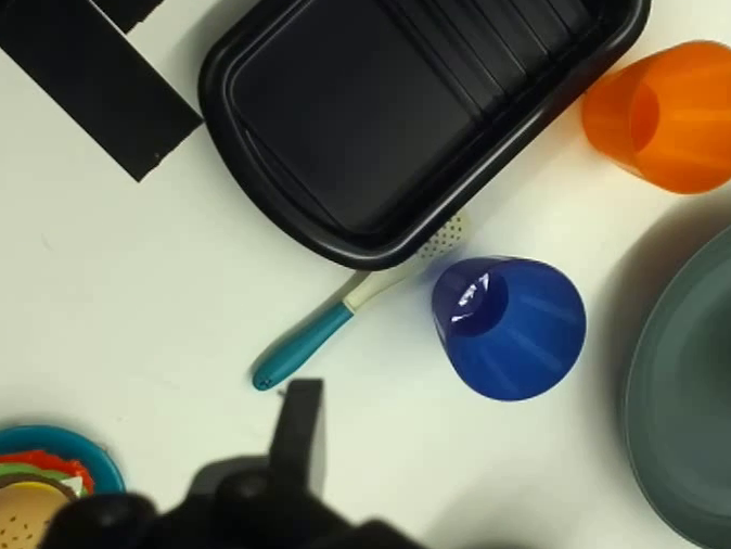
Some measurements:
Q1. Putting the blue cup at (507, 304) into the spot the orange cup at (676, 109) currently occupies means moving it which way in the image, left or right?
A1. Right.

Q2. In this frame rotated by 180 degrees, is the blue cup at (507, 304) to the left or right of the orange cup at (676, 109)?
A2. Right.

